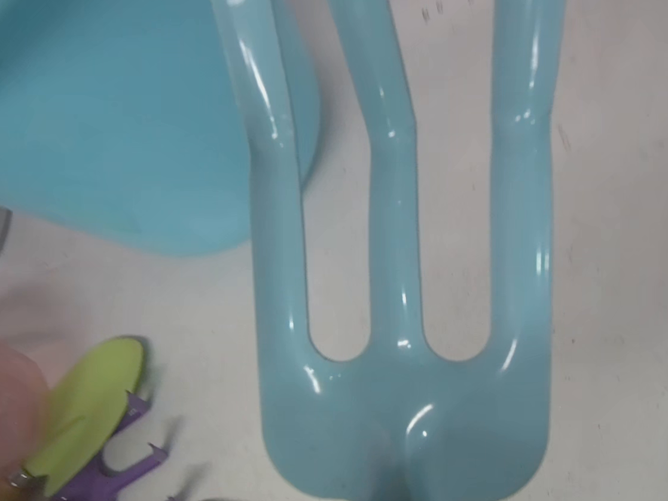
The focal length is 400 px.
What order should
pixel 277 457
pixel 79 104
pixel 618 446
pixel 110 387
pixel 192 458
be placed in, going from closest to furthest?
pixel 277 457 < pixel 79 104 < pixel 618 446 < pixel 192 458 < pixel 110 387

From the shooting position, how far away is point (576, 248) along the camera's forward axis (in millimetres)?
207

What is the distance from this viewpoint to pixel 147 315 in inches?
11.20

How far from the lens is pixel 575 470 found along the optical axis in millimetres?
176

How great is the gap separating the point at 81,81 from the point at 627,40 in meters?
0.277

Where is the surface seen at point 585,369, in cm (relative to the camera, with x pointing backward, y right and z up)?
(-18.8, 12.9, -5.7)

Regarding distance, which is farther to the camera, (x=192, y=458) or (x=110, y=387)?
(x=110, y=387)

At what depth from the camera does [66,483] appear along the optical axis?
25.9 cm

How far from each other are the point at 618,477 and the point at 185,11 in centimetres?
25.7

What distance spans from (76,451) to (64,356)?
6.6cm

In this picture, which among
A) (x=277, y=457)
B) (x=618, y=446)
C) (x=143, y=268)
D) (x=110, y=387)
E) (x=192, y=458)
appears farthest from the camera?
(x=143, y=268)

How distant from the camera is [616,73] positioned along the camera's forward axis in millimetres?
229

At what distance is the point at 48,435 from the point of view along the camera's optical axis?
268 millimetres

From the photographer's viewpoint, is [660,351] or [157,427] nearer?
[660,351]

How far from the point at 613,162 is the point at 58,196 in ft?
0.877

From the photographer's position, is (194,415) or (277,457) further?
(194,415)

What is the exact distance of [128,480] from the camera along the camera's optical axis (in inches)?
9.90

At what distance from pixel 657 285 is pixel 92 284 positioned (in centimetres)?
35.7

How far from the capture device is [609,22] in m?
0.241

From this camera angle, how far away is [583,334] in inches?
7.59

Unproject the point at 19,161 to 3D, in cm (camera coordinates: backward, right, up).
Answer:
(-14.9, -10.2, 2.6)

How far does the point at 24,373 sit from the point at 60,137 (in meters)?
0.193

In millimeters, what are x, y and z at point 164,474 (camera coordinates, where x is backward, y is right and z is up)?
(-247, -103, -130)
